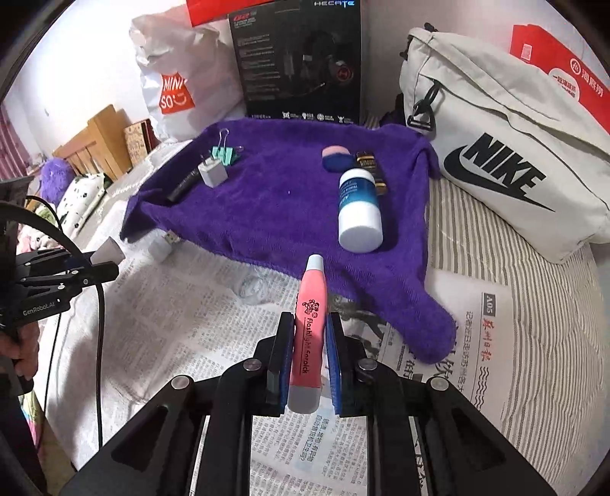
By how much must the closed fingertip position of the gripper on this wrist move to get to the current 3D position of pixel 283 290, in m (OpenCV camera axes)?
(-0.023, -0.012, 0.061)

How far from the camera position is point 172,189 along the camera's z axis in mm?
280

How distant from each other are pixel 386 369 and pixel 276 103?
41.5 cm

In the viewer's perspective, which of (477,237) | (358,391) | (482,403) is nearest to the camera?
(358,391)

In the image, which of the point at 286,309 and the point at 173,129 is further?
the point at 173,129

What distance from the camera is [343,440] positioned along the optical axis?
0.120 meters

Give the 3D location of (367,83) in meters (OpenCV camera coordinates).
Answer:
(0.106, -0.323, 0.332)

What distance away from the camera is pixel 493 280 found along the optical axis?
17.6cm

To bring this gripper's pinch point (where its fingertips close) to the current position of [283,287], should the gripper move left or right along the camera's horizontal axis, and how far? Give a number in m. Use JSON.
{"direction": "left", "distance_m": 0.023}

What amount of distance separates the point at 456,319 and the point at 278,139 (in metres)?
0.317

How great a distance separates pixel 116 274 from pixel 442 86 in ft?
1.290

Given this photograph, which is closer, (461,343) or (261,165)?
(461,343)

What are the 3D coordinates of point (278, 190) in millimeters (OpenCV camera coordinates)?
(-35, -77, 253)

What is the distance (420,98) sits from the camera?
0.204m

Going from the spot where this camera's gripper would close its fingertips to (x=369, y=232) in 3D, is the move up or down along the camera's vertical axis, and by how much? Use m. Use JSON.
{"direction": "up", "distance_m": 0.057}

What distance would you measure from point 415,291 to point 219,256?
0.175 metres

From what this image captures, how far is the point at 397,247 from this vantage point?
0.186 m

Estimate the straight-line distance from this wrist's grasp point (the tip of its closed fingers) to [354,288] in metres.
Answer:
0.051

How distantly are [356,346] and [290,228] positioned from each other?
148mm

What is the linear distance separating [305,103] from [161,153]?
0.309 meters

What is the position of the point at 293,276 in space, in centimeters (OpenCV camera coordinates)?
(-1.4, 1.4, 19.1)

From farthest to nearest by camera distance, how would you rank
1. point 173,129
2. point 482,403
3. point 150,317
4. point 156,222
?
point 173,129, point 156,222, point 150,317, point 482,403

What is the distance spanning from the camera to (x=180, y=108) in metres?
0.303

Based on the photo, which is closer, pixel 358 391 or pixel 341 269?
pixel 358 391

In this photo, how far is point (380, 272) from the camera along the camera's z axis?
0.485 feet

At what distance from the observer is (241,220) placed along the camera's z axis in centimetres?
23.2

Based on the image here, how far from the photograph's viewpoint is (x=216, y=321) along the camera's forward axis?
17.7cm
